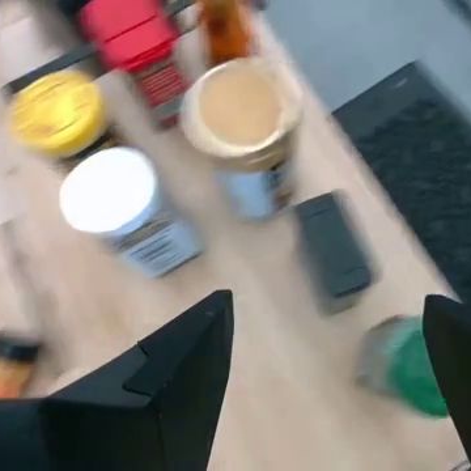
To crop away whatever lies beyond the green-lidded jar near (401, 366), on the side opposite the tan-lidded jar near (242, 111), which edge of the image would you trim, right or left?
Right
If you reflected this image in a mirror held along its side edge, would the reflection show the tan-lidded jar near (242, 111) to the right or left of the white-capped shaker near (109, 190)?
Left
If this photo were mirrored horizontally, which would appear on the right, the green-lidded jar near (401, 366) or the white-capped shaker near (109, 190)?
The white-capped shaker
